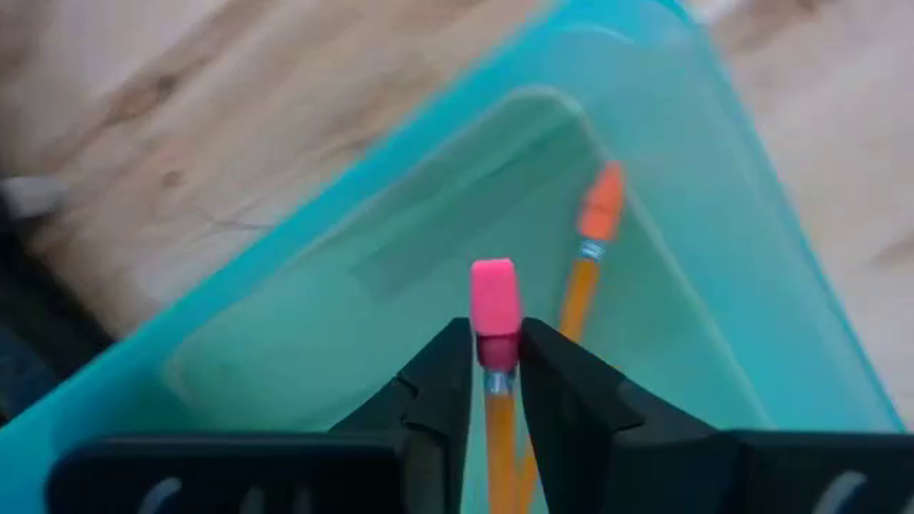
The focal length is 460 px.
- Give an estimate of the overall length of the pink eraser.
- 0.024 m
- Jaw opening for the pink eraser?
- 0.011 m
- Which one is more in the foreground, the pink eraser or the orange pencil at <601, 213>?
- the pink eraser
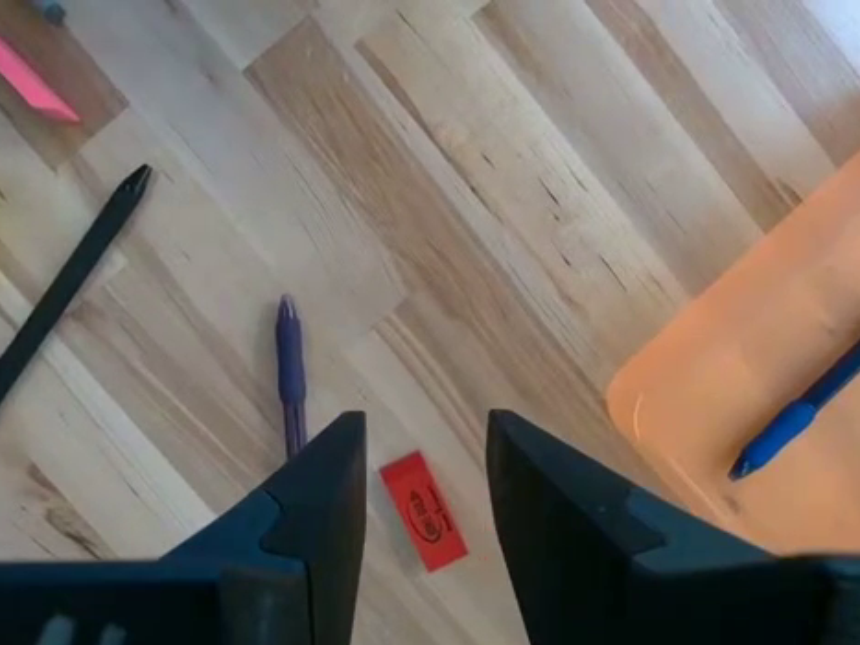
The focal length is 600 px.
- Give an estimate of the overall length of the red eraser.
- 0.050 m
- Jaw opening for the red eraser?
- 0.019 m
